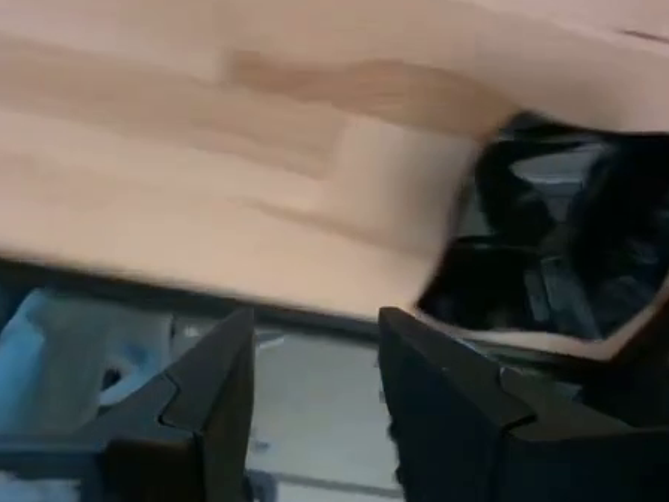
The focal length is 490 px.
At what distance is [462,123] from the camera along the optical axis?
0.182m

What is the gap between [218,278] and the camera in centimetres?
22.2

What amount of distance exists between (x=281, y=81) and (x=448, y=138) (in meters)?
0.065

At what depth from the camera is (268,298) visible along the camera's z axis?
0.756ft

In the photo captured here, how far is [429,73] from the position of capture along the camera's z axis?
170 millimetres

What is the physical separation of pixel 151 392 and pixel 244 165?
133mm

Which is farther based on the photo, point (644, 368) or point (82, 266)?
point (644, 368)

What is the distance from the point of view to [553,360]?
0.248m

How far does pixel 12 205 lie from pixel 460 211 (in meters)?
0.188

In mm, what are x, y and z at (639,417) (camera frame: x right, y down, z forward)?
(137, 75, 234)

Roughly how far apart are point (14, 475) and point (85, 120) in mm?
170

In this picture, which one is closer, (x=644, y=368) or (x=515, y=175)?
(x=515, y=175)

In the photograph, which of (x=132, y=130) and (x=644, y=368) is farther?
(x=644, y=368)

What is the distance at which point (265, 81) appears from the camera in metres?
0.168

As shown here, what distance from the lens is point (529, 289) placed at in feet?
0.674

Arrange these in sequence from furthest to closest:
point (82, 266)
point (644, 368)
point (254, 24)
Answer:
point (644, 368), point (82, 266), point (254, 24)

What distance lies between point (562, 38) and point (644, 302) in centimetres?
11.7

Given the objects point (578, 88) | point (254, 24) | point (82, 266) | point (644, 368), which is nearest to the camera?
point (254, 24)

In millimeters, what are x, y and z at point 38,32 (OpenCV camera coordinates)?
(-100, -74, 152)

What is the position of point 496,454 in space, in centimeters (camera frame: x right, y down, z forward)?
(2.0, 2.6, 6.4)

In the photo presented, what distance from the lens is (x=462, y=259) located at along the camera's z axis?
20.5 centimetres

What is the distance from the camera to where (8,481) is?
31 millimetres

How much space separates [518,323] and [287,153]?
11.5 centimetres
